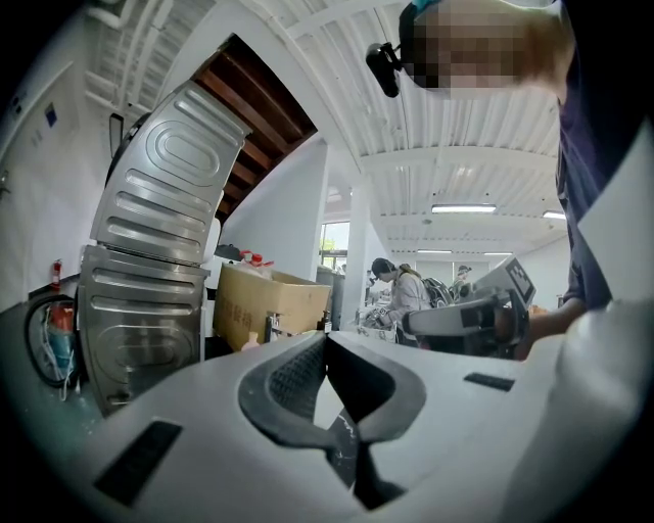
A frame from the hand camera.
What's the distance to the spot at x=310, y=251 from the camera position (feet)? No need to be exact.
4
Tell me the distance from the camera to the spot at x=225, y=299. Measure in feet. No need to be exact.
3
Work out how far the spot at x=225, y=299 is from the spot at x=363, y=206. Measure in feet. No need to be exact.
7
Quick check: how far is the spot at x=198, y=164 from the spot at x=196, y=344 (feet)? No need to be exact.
3
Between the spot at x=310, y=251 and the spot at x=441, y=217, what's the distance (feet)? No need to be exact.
11
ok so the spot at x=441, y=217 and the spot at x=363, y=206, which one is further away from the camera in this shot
spot at x=441, y=217
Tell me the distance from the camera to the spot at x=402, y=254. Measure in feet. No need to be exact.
16
